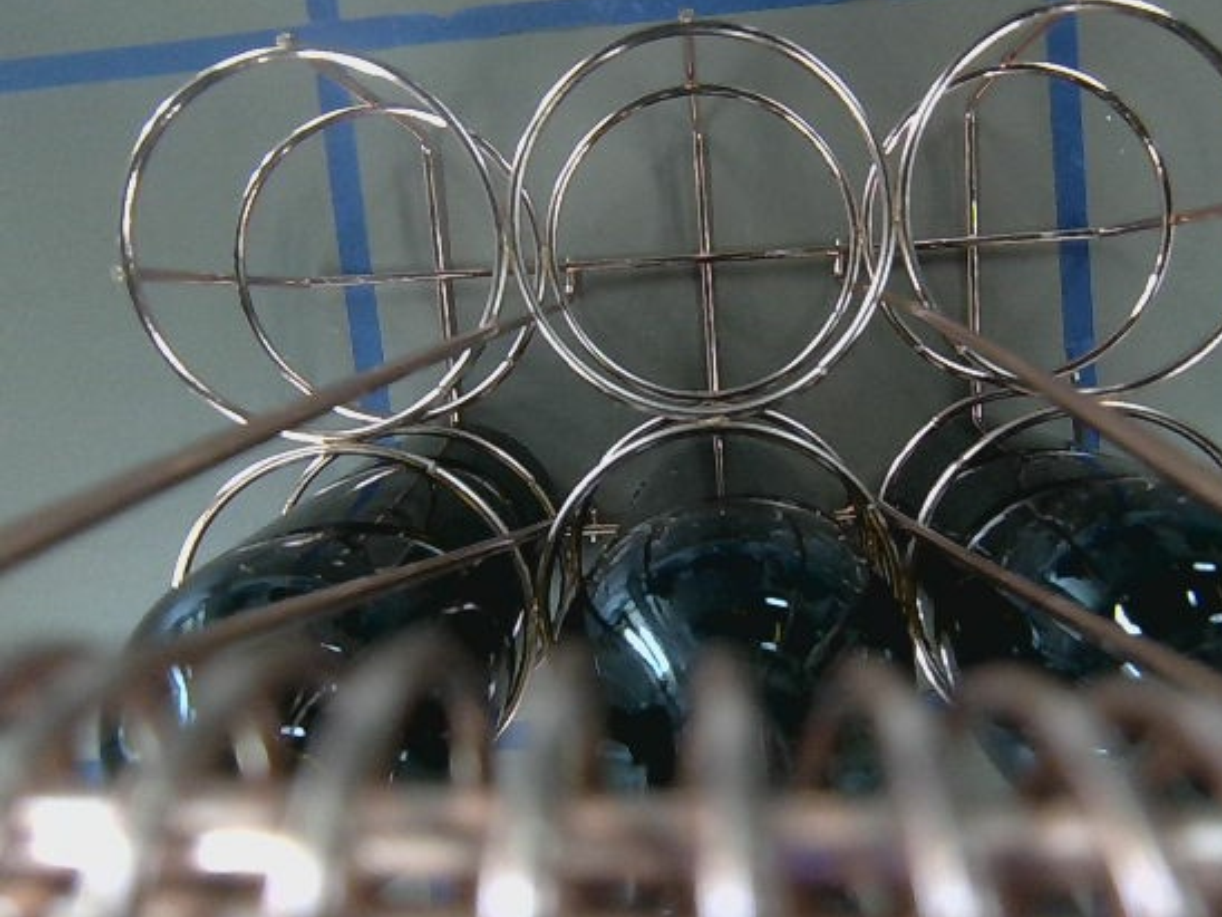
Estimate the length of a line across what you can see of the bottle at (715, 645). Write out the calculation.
True size ≈ 5.9 cm
Edge pixels: (597, 668), (901, 609)
Size in pixels = sqrt((901 - 597)^2 + (668 - 609)^2) = 310 px
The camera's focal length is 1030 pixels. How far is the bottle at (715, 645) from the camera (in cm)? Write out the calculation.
Distance = focal length * true size / size in pixels = 1030 * 5.9 / 310 = 19.6 cm
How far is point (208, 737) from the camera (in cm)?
16.7
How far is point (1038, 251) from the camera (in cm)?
33.8
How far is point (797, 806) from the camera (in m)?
0.140
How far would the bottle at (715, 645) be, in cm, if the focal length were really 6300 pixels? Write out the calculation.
Distance = focal length * true size / size in pixels = 6300 * 5.9 / 310 = 119.9 cm
